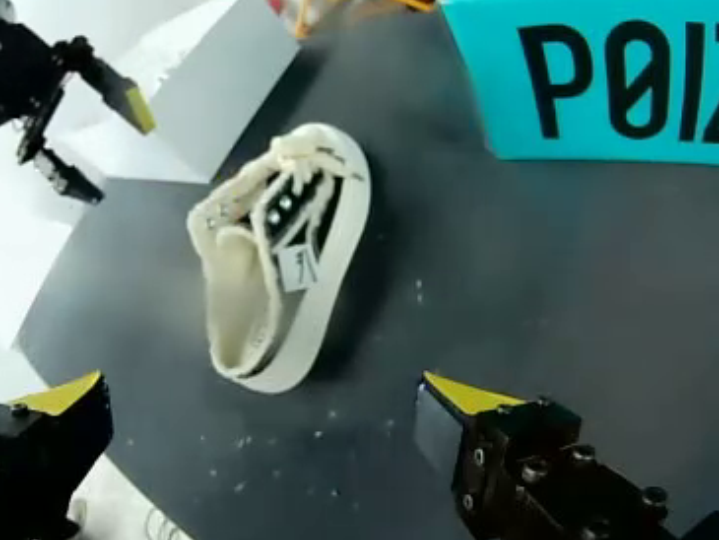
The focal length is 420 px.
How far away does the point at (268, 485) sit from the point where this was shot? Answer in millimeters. Somewhere near 285 mm.
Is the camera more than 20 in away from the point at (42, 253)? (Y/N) Y
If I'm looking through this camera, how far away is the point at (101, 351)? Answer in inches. 18.0 in from the camera.
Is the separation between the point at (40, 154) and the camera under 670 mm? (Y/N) Y
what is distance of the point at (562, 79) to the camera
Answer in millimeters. It's 242 mm away.
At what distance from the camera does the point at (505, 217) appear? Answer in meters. Around 0.315 m.
